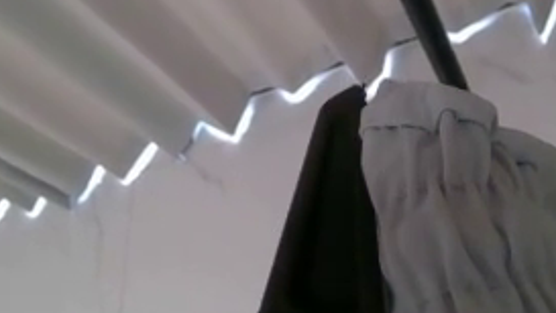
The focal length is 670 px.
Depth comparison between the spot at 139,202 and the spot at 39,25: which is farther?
Farther: the spot at 139,202
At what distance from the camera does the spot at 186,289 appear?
Looks like 154 cm.
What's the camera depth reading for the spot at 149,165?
Roughly 174 cm.
